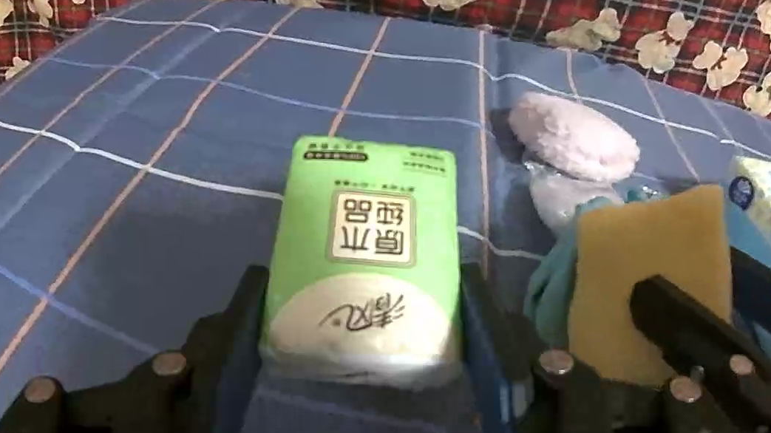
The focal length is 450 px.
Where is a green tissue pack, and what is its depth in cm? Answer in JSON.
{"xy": [361, 301], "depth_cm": 10.2}
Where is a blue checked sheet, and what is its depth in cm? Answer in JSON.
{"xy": [98, 208], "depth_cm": 19.5}
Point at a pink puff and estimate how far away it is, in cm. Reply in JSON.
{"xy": [562, 131], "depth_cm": 22.7}
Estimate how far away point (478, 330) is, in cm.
9.2
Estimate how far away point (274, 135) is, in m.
0.256
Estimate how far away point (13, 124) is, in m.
0.238
